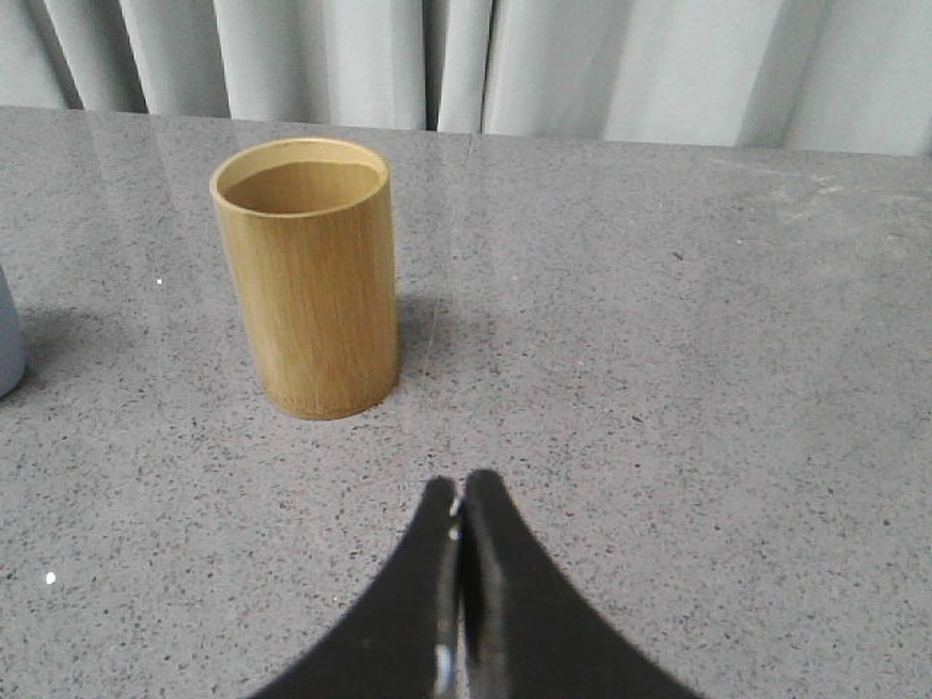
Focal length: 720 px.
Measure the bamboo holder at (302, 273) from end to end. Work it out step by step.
Physical span: about 14.6 cm
Endpoints: (298, 138), (314, 419)
Span in pixels = sqrt((314 - 298)^2 + (419 - 138)^2) = 281 px
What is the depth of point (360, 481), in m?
0.358
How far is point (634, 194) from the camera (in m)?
0.593
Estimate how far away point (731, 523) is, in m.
0.345
